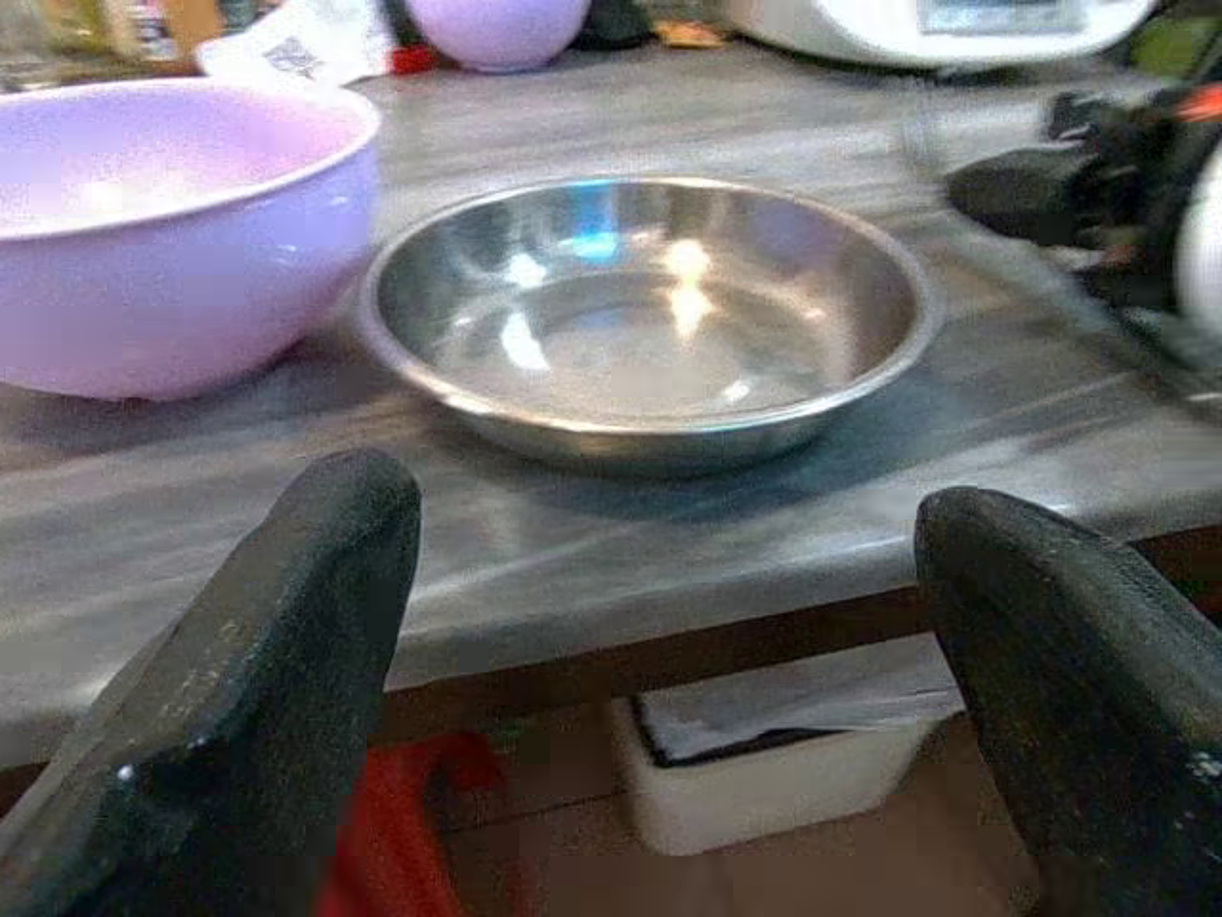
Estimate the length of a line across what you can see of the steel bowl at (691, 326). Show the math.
Real size ≈ 14.7 cm
Endpoints: (358, 326), (938, 326)
Size in pixels = 938 − 358 = 580 px
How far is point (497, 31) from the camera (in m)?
0.543
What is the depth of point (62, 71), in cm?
55.8
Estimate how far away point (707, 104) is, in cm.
49.8
